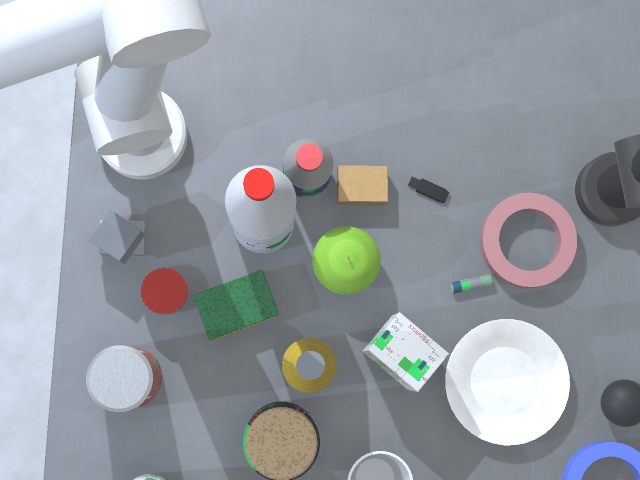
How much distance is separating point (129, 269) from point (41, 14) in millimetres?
513

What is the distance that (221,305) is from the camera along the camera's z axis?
134.7cm

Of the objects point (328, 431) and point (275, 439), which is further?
point (328, 431)

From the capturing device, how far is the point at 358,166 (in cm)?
137.1

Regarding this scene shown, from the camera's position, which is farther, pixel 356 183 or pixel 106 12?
pixel 356 183

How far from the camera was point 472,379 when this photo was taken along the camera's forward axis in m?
1.376

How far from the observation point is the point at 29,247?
2.213 m

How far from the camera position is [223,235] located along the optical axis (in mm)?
1388

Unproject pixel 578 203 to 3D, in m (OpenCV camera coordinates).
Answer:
(0.319, -0.045, 1.401)

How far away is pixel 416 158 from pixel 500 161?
0.344ft

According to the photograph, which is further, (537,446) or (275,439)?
(537,446)

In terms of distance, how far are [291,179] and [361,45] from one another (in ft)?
0.740

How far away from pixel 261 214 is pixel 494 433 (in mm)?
420

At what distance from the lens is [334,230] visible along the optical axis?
133.9 centimetres

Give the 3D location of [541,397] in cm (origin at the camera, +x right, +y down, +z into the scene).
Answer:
(26.8, 19.1, 137.3)

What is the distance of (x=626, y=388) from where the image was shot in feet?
4.379

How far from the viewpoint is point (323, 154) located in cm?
129.3
